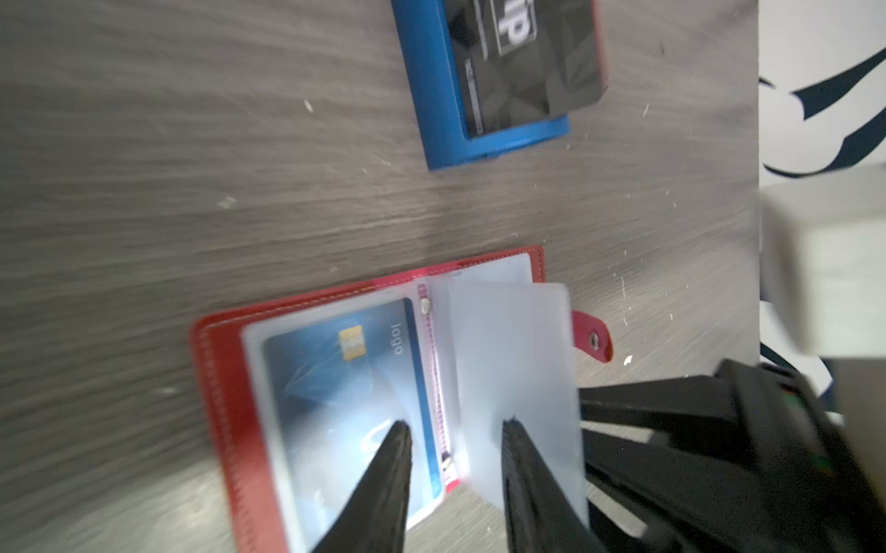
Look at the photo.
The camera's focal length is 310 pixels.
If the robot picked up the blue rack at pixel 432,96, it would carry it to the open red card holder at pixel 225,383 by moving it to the left in the frame.
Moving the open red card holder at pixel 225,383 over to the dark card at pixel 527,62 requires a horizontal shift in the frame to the right.
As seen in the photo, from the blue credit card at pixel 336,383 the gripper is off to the right.
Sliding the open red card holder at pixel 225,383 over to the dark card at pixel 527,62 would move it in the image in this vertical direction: up.
